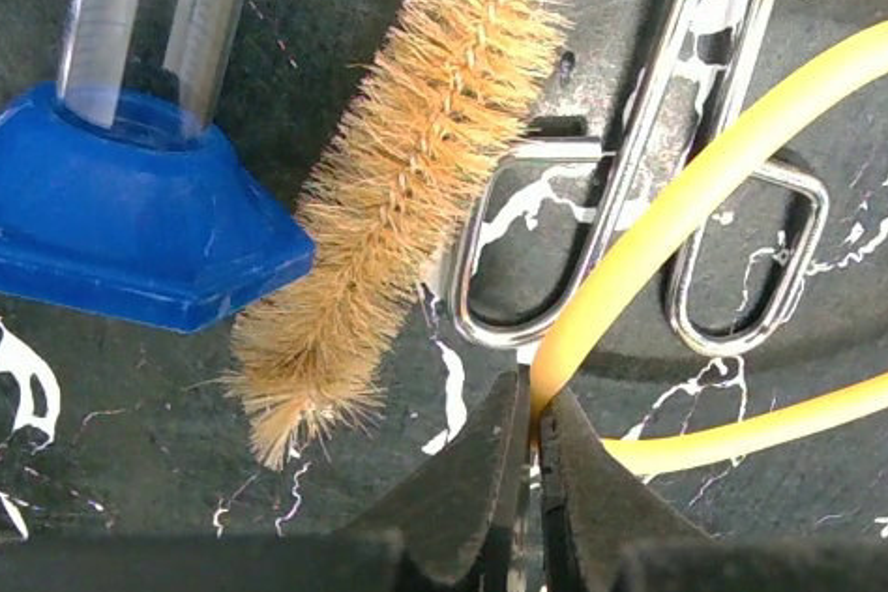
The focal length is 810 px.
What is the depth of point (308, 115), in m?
0.14
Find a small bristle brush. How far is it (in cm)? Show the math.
Position in the image: (463, 64)
Edges: (346, 112), (483, 186)
Apparent size = √((483 − 346)² + (186 − 112)²) = 156 px
Physical size ≈ 2.5 cm
Depth = focal length × physical size ÷ apparent size = 810 × 2.5 ÷ 156 = 13.0 cm
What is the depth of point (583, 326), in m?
0.13
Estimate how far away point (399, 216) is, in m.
0.14
